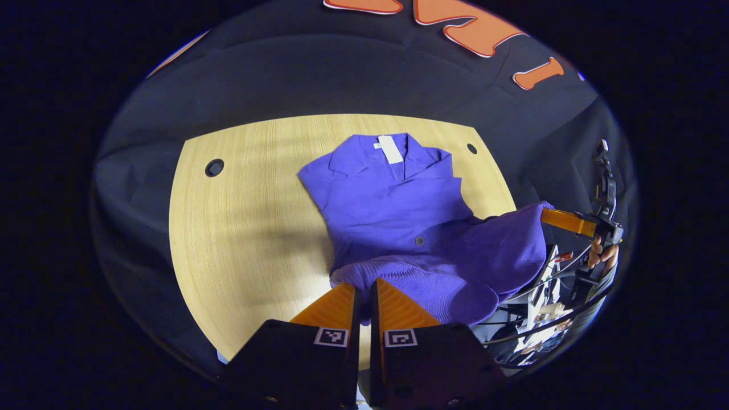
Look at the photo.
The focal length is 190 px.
The direct distance between the black booth wall at pixel x=342, y=74 and point x=345, y=310 works out to 0.46m.
In camera coordinates, the purple button-up garment at pixel x=398, y=210 has a depth of 0.41m.
The estimated distance from the purple button-up garment at pixel x=398, y=210 to the light wooden table at pixel x=245, y=228 is 0.34m.
The light wooden table at pixel x=245, y=228 appears at a camera distance of 0.31m.
Between the black booth wall at pixel x=342, y=74 and point x=487, y=173, the one that comes first in depth is the black booth wall at pixel x=342, y=74.
Of point x=435, y=103 and point x=345, y=310, the one with the larger depth is point x=435, y=103.
Point x=239, y=233 has a depth from the camera of 0.30m.
Between point x=357, y=80 and point x=408, y=121, the one that lies farther from the camera is point x=408, y=121.
